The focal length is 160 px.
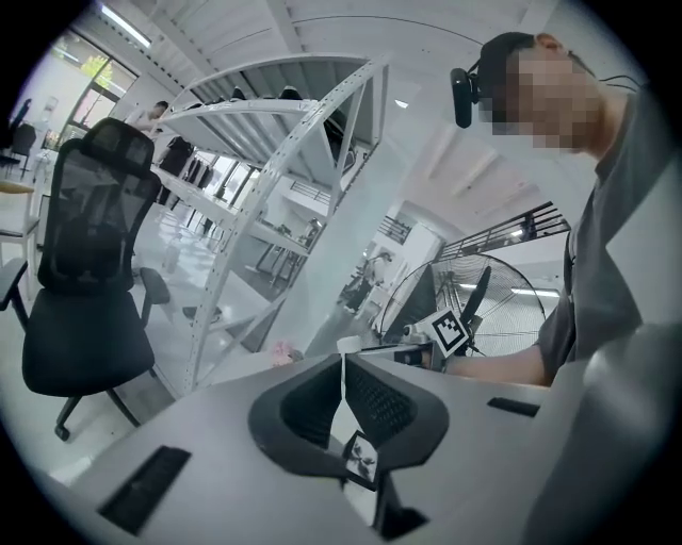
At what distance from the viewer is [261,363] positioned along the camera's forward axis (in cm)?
43.3

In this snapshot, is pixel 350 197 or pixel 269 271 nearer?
pixel 350 197

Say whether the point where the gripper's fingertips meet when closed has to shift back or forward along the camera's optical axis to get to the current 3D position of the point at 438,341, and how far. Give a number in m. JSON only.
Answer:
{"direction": "forward", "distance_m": 0.103}

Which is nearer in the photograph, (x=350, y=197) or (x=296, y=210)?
(x=350, y=197)

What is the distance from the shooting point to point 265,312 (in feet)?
2.670

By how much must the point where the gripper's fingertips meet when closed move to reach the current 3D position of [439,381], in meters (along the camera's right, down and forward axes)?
(0.040, 0.000, -0.048)

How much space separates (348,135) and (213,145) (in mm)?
1385

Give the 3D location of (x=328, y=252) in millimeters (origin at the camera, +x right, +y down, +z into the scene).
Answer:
(-63, -99, 804)

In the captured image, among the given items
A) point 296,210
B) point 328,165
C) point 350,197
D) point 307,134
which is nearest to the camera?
point 307,134

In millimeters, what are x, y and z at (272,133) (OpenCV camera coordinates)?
(-337, -681, 605)

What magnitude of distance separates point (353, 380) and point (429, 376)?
0.048 meters

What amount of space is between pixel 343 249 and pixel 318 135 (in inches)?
20.26

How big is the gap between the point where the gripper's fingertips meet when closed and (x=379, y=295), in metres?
3.375

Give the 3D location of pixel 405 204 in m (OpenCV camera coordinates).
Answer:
(1.959, -2.063, 4.498)

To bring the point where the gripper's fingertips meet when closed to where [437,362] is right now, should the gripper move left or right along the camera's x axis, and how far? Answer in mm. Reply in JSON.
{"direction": "right", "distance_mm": 136}

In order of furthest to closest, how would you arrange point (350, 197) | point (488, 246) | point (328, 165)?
point (488, 246) → point (350, 197) → point (328, 165)

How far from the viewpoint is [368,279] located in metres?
3.620

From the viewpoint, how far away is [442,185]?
3981 mm

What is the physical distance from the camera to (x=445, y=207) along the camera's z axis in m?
3.989

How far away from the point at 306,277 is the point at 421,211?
4822 mm

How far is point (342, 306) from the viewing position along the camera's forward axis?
355.8cm

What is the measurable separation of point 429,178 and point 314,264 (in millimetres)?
5161

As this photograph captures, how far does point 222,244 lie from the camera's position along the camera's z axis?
1.229 feet

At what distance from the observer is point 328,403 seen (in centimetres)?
8.3

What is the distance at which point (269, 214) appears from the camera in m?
4.685

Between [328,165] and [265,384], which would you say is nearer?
[265,384]

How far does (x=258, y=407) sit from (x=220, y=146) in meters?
1.776
